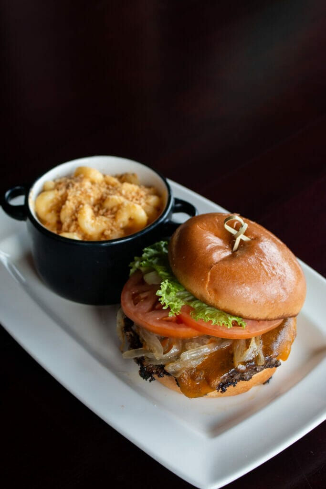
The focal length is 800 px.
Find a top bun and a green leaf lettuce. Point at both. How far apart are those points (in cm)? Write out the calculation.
Top bun: pixel (237, 270), depth ~ 53.1 cm
Green leaf lettuce: pixel (177, 290), depth ~ 54.4 cm
Difference across the image ~ 4.2 cm
Depth difference = 54.4 - 53.1 = 1.3 cm
Distance = sqrt(difference across the image**2 + depth difference**2) = sqrt(4.2**2 + 1.3**2) = 4.4 cm
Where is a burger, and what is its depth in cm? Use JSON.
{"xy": [211, 306], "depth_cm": 53.4}
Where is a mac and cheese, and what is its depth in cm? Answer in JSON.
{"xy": [97, 205], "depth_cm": 63.0}
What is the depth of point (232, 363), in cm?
54.6
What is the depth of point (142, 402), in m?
0.549
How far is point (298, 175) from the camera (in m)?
0.767
